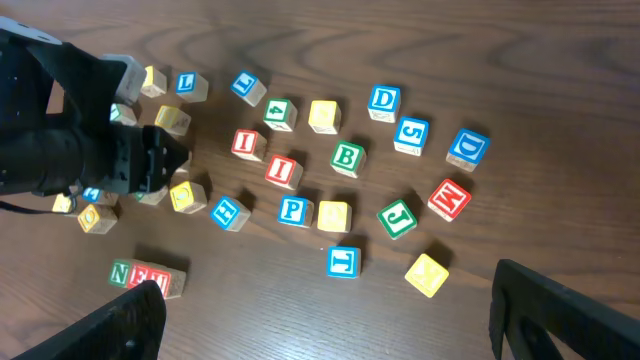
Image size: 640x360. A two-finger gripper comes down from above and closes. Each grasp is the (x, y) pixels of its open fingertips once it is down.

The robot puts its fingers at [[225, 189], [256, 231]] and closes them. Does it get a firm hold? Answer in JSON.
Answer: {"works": true}

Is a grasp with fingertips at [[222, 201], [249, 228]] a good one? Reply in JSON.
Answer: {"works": true}

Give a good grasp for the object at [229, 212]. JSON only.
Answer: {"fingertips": [[221, 237], [251, 193]]}

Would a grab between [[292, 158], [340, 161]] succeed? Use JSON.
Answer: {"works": false, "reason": "misses"}

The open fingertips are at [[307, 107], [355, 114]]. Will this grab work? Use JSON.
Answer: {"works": true}

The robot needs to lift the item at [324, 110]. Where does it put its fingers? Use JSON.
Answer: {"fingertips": [[307, 120], [349, 122]]}

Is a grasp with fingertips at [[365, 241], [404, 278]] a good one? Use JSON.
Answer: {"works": false, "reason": "finger_hits_object"}

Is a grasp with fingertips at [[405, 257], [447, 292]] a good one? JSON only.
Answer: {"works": true}

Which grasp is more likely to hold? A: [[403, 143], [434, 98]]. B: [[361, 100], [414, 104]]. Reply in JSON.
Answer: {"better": "B", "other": "misses"}

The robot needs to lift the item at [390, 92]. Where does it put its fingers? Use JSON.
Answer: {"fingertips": [[364, 104], [409, 112]]}

